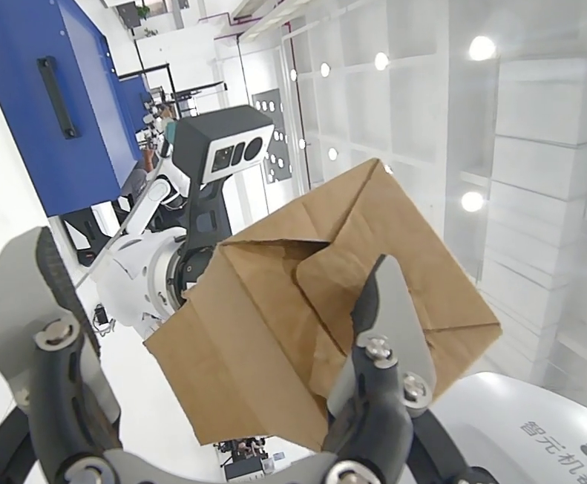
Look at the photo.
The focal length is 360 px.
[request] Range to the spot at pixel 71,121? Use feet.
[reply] 1.9 feet.
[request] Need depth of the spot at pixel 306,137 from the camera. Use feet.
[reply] Estimated at 24.4 feet.
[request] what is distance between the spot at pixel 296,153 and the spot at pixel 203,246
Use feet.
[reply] Roughly 24.1 feet in a straight line.
